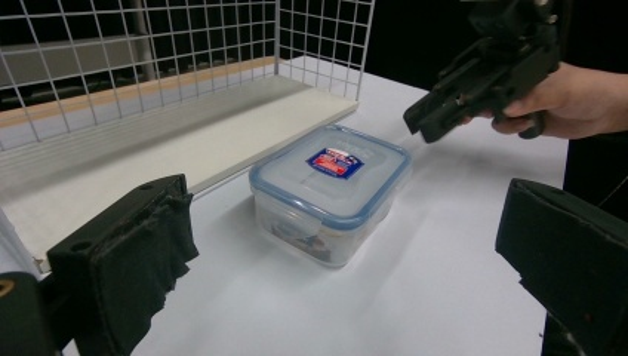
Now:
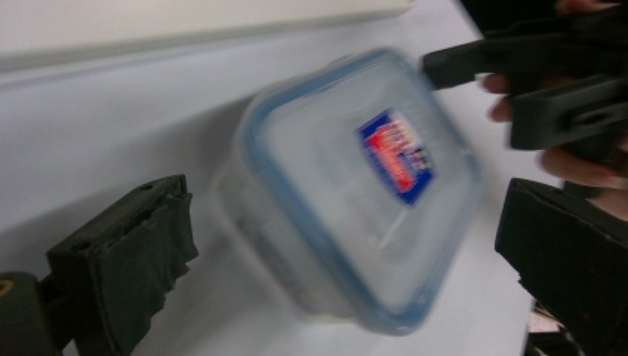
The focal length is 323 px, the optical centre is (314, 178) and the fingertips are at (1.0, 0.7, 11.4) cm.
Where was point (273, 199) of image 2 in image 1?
[269, 195]
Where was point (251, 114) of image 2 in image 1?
[251, 173]
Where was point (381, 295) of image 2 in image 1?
[338, 213]
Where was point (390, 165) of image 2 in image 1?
[330, 167]
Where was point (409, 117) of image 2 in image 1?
[339, 147]
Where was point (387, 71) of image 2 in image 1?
[324, 134]
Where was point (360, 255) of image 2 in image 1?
[319, 201]
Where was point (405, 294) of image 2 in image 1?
[354, 210]
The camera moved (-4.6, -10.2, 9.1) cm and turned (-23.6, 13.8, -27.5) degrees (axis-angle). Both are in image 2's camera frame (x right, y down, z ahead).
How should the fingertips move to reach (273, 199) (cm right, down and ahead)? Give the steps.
Match in image 1: (269, 195)
Lens distortion: small
Corrected for the turn = (269, 195) rotated by (23.6, -13.8, 27.5) degrees = (212, 10)
Parallax in y = 10 - 199 = -189 px
Pixels from centre = 10 - 178 = -168 px
Depth = (focal length × move down - pixels from centre × move ahead) / parallax = (323 × (-10.2) - (-168) × 9.1) / (-189) = (-3294.6 - (-1528.8)) / (-189) = -1765.8 / (-189) = 9.3 cm
Right of the camera = (x - centre x) × depth / focal length = (273 - 314) × 9.3 / 323 = -1.2 cm
Down from the camera = (y - centre y) × depth / focal length = (199 - 178) × 9.3 / 323 = 0.6 cm
From the fingertips = (right, down, depth) - fingertips = (-1.2, 0.6, 9.3) - (1.0, 0.7, 11.4) = (-2.2, -0.1, -2.1) cm
Would closing now pinch that exact spot? maybe
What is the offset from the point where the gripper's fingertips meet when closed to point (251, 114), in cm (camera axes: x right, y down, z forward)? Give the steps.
Match in image 1: (251, 173)
Lens distortion: small
Corrected for the turn = (251, 173) rotated by (23.6, -13.8, 27.5) degrees = (201, -29)
Parallax in y = -29 - 114 = -143 px
Pixels from centre = -29 - 178 = -207 px
Depth = (focal length × move down - pixels from centre × move ahead) / parallax = (323 × (-10.2) - (-207) × 9.1) / (-143) = (-3294.6 - (-1883.7)) / (-143) = -1410.9 / (-143) = 9.9 cm
Right of the camera = (x - centre x) × depth / focal length = (251 - 314) × 9.9 / 323 = -1.9 cm
Down from the camera = (y - centre y) × depth / focal length = (114 - 178) × 9.9 / 323 = -2.0 cm
From the fingertips = (right, down, depth) - fingertips = (-1.9, -2.0, 9.9) - (1.0, 0.7, 11.4) = (-2.9, -2.7, -1.5) cm
Would closing now pinch that exact spot? no
